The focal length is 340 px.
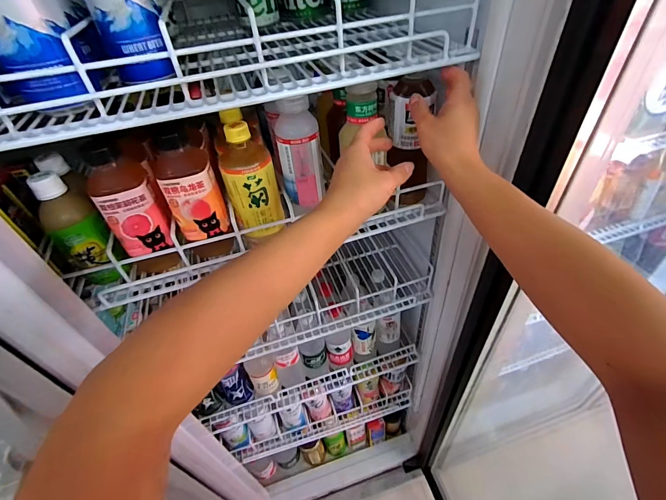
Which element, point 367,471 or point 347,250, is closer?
point 347,250

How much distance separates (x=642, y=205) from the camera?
0.759m

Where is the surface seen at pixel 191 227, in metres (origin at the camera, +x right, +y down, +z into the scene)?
(-0.191, -0.030, 0.456)

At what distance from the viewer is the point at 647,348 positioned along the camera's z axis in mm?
227

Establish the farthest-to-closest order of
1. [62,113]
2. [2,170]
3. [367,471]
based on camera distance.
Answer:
1. [367,471]
2. [2,170]
3. [62,113]

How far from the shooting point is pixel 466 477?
120.3cm

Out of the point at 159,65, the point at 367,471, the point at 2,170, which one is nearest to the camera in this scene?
the point at 159,65

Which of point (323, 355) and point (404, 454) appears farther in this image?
point (404, 454)

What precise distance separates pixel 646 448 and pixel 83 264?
0.592 m

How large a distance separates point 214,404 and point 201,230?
51.4 centimetres

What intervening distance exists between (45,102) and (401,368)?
90.1cm

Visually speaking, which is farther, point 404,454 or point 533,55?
point 404,454

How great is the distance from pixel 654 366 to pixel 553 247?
9.9 centimetres

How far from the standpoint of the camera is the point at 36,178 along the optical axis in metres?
0.389

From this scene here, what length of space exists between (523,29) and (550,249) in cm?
23.2

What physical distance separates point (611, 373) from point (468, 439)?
3.930ft

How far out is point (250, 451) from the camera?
0.972 meters

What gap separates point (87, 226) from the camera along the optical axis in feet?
1.404

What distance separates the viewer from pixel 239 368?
0.765 m

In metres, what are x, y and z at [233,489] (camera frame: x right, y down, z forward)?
(-0.268, 0.647, 0.915)

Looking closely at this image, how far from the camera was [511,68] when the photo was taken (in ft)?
1.209

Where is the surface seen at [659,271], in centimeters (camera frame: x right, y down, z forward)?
(86.4, 5.7, 89.8)

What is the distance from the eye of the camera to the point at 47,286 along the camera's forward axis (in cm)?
36.4
